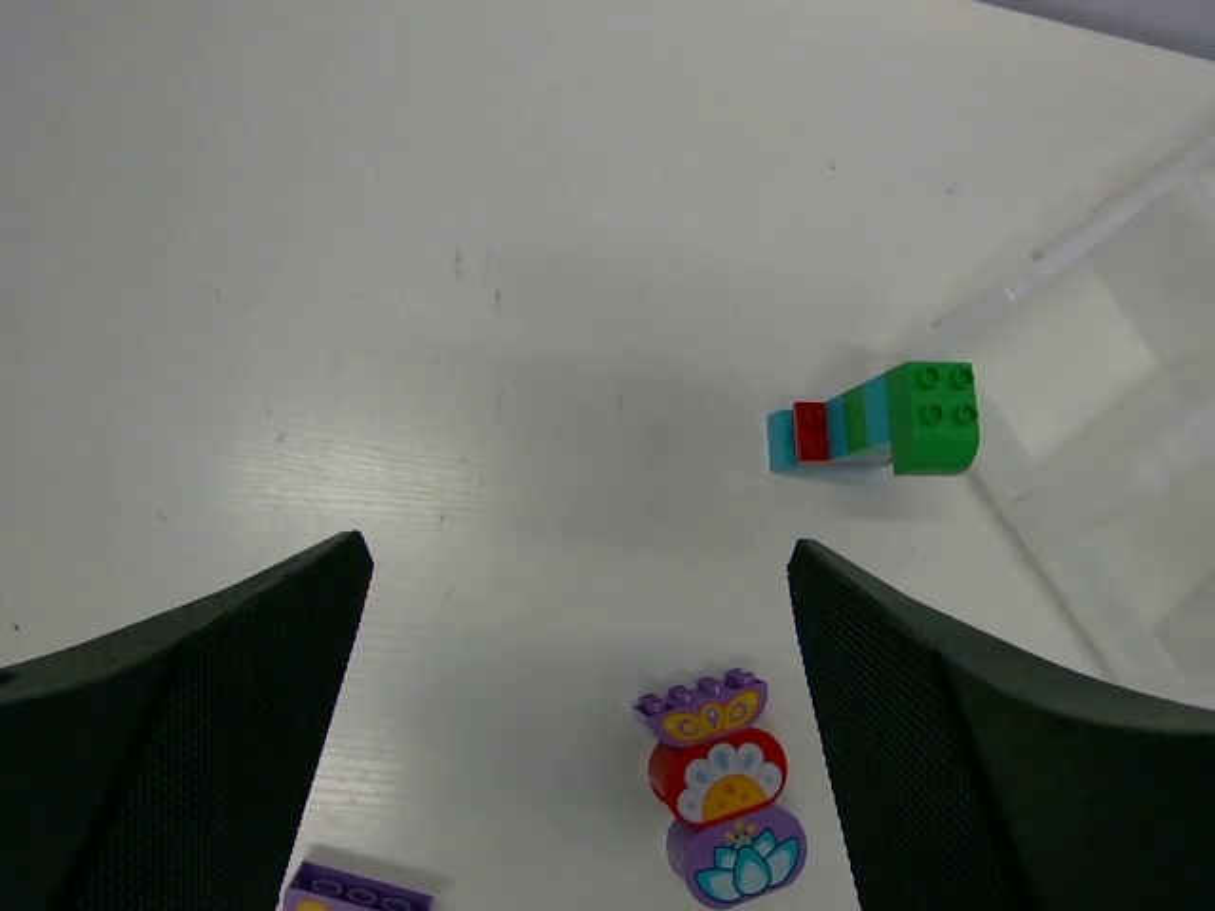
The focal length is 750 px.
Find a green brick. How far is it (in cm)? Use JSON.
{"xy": [931, 393], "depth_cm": 31.4}
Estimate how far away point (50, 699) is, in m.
0.068
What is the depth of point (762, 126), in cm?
45.0
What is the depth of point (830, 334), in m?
0.437
